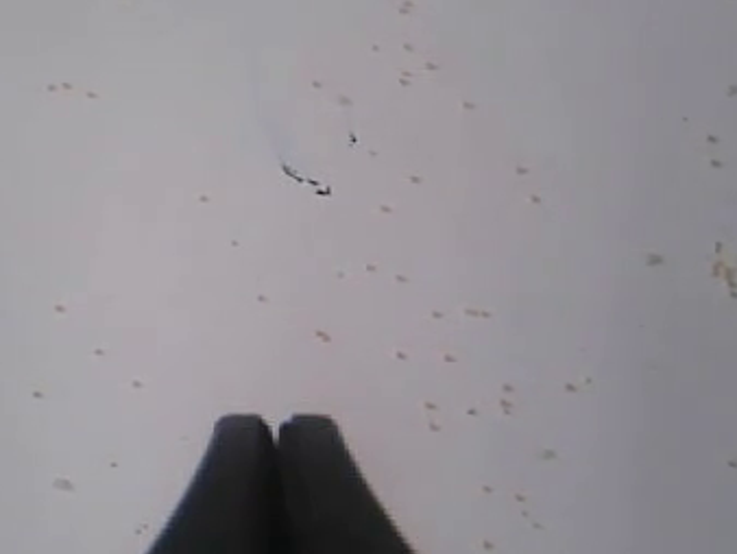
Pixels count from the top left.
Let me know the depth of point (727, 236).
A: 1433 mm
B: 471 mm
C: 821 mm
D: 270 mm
D

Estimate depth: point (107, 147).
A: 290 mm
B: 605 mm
A

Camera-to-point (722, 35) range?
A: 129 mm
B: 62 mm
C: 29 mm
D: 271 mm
D

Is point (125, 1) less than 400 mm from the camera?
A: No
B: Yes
B

